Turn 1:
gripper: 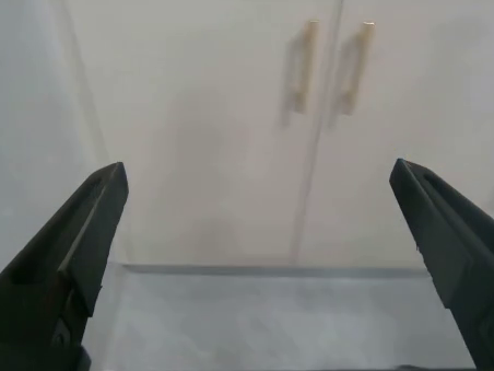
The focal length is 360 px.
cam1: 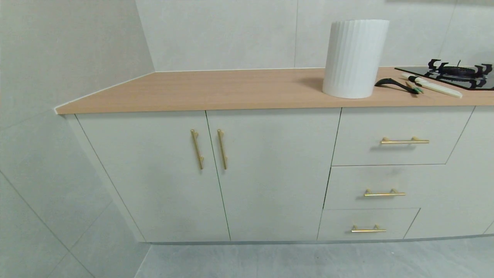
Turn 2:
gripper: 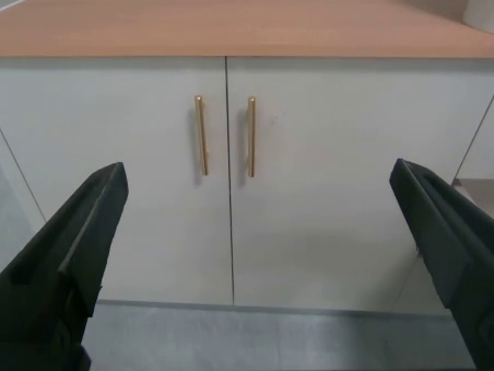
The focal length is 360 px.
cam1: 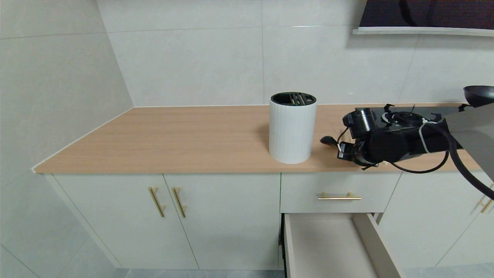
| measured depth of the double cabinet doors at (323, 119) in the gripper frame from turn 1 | 25.2 inches |
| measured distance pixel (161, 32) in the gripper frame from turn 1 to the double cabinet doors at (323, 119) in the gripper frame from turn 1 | 12.2 inches |
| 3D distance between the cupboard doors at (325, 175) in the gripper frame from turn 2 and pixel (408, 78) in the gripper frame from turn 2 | 8.2 inches |
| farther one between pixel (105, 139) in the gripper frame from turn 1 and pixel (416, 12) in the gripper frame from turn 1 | pixel (105, 139) in the gripper frame from turn 1 |
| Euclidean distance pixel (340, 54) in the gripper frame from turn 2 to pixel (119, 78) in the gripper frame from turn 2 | 12.9 inches |
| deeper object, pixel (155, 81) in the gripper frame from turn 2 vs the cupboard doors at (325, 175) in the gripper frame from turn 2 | the cupboard doors at (325, 175) in the gripper frame from turn 2 |
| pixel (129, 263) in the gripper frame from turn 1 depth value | 34.5 inches |
